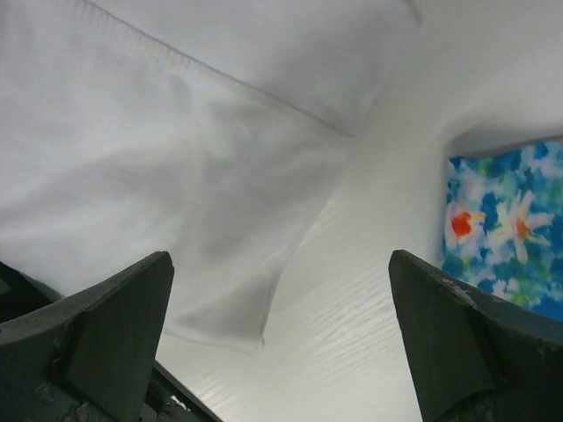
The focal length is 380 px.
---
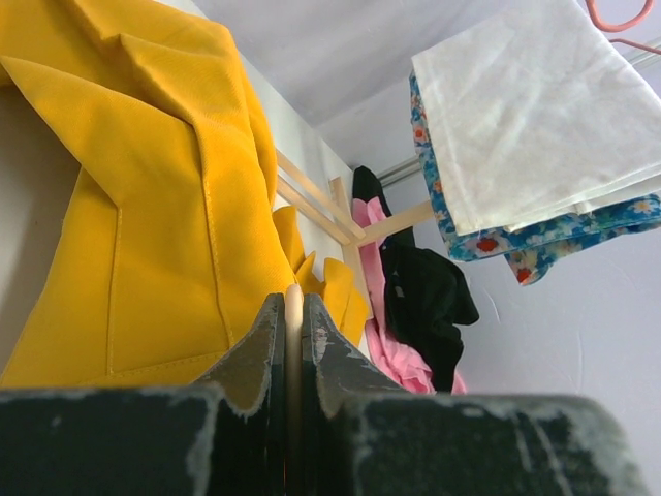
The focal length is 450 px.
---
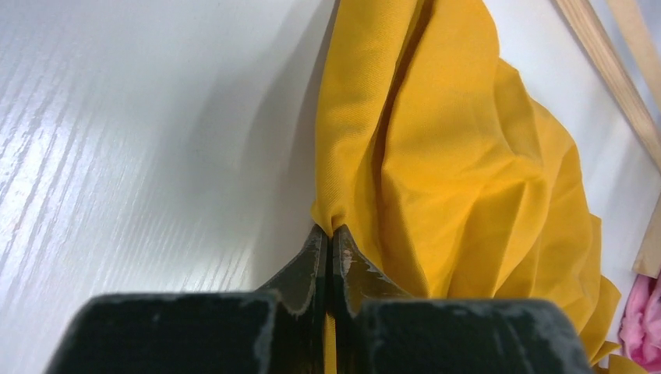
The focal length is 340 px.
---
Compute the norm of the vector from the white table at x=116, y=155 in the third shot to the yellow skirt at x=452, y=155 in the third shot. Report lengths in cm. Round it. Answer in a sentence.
From the white table at x=116, y=155 in the third shot to the yellow skirt at x=452, y=155 in the third shot it is 17 centimetres.
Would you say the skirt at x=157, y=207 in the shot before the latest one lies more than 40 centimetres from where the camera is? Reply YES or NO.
NO.
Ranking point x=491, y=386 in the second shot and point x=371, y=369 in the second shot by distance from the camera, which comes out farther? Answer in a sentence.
Between point x=491, y=386 in the second shot and point x=371, y=369 in the second shot, the object deeper in the scene is point x=491, y=386 in the second shot.
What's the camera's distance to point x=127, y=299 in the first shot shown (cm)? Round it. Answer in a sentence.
Point x=127, y=299 in the first shot shown has a depth from the camera of 11 centimetres.
